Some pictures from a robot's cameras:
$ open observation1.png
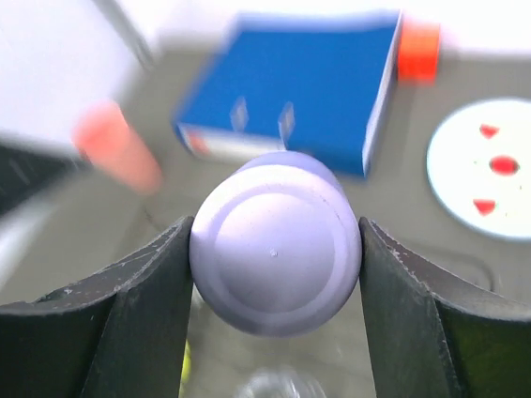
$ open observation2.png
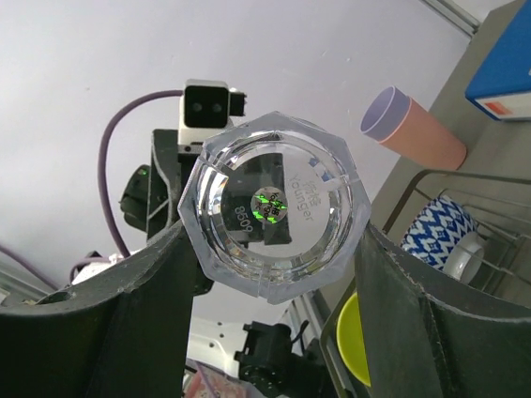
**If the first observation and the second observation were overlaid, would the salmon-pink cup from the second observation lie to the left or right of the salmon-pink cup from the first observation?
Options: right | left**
right

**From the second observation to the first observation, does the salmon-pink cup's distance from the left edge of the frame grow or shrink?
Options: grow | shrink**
shrink

